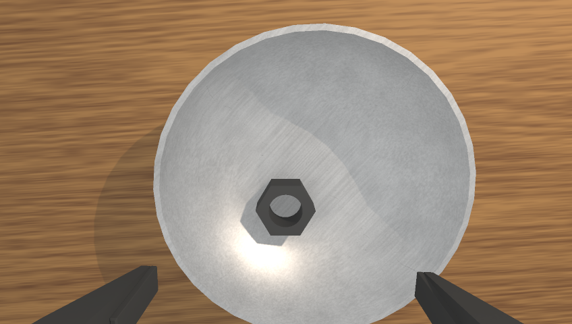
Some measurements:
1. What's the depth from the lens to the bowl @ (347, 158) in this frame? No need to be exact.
22cm.
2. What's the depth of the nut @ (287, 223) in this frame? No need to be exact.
22cm.
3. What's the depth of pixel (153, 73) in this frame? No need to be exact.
21cm.
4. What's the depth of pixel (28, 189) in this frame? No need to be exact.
23cm.
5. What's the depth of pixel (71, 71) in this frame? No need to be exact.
21cm.
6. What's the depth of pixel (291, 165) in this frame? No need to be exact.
22cm.
